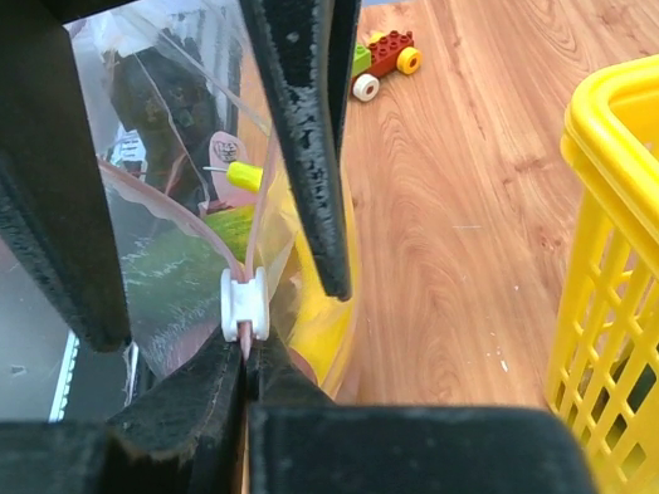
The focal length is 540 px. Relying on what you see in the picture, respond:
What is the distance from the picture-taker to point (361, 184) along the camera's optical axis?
526 millimetres

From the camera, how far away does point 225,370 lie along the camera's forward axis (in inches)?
3.93

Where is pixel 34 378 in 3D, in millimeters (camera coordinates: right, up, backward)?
(-245, -110, -420)

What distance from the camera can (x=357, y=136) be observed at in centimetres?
56.8

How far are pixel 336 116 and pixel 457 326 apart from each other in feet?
1.12

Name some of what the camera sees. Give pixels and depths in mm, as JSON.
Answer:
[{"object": "small colourful toy car", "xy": [385, 59], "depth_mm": 602}, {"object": "pink zipper", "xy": [244, 337], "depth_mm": 119}]

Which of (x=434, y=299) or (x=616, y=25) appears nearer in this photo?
(x=434, y=299)

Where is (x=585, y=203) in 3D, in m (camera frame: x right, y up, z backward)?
(0.107, 0.018, -0.241)

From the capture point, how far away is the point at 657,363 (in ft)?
0.74

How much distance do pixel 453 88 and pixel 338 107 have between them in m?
0.53

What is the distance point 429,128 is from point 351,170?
0.312 feet

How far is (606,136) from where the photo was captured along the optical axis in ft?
0.65

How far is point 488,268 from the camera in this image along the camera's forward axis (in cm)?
45.6

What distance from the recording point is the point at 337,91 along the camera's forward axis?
11.3 centimetres

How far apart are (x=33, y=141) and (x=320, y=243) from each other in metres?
0.05

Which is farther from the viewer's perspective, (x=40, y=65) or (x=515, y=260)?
(x=515, y=260)

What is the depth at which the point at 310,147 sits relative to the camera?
0.271ft

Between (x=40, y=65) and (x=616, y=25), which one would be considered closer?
(x=40, y=65)
